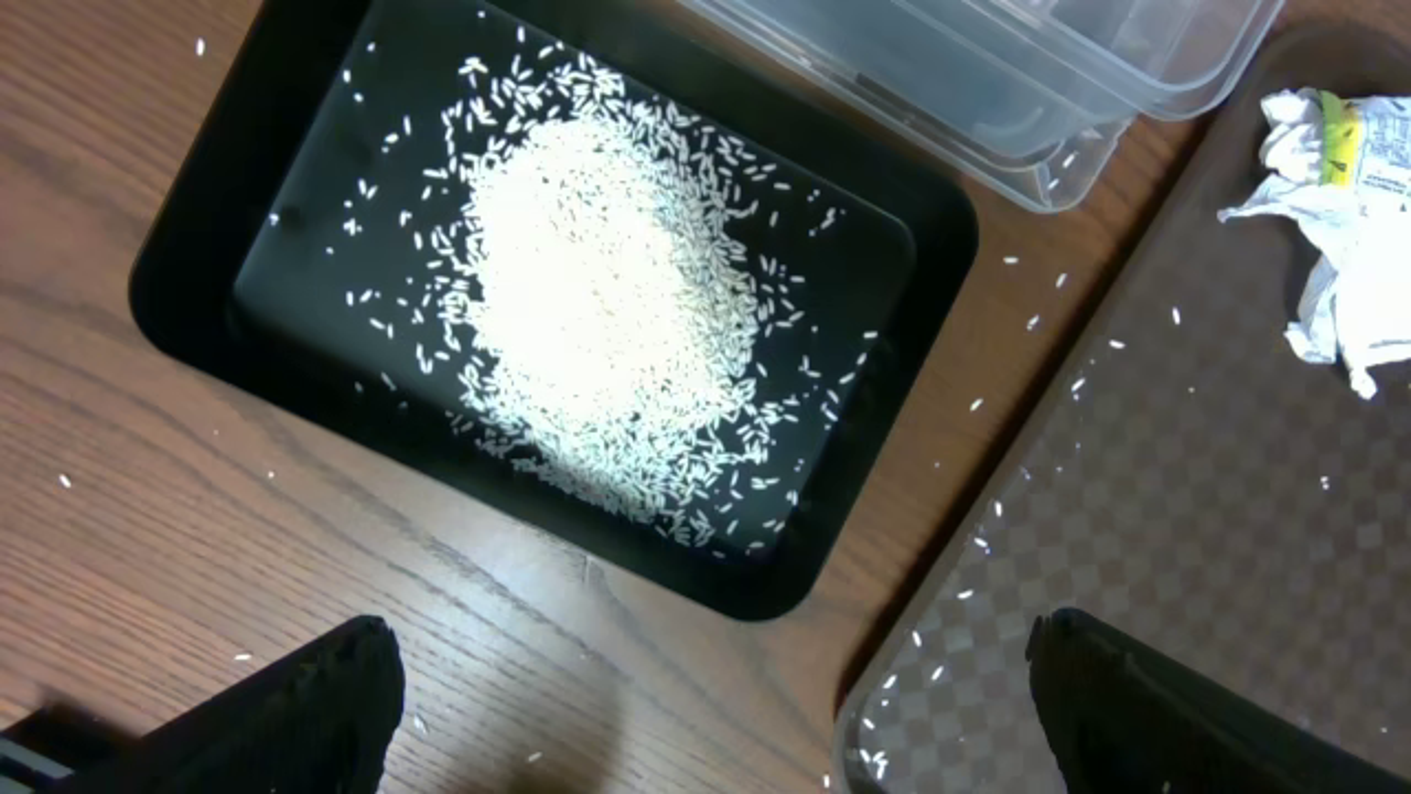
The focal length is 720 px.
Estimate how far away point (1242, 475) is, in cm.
32.3
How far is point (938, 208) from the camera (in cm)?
29.6
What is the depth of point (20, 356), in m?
0.285
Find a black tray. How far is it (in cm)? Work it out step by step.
Position in the image: (243, 285)
Endpoints: (220, 94), (896, 412)
Span in pixels = √((896 − 220)² + (412 − 94)²) = 747 px
Physical span ≈ 27.9 cm
Distance = focal length × physical span / span in pixels = 720 × 27.9 / 747 = 26.9 cm
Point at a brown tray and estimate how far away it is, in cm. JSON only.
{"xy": [1158, 519], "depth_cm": 32.0}
